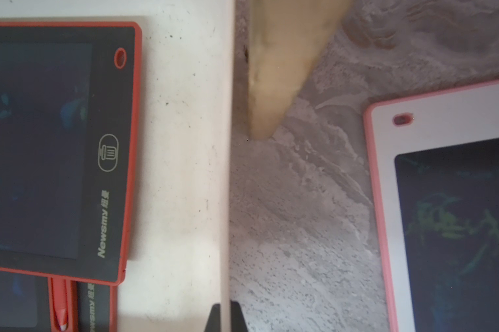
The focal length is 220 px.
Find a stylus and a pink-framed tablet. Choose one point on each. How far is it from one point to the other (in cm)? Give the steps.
Stylus: at (59, 290), depth ≈ 13.2 cm
Pink-framed tablet: at (452, 143), depth ≈ 12.3 cm
Offset across the image ≈ 24.0 cm
Depth offset = 13.2 - 12.3 = 0.9 cm
Straight-line distance = √(offset across the image² + depth offset²) = √(24.0² + 0.9²) = 24.0 cm
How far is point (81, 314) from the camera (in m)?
0.14
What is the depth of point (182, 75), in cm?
13.0
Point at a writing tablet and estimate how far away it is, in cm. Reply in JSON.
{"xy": [22, 94], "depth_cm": 12.8}
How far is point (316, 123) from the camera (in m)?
0.13
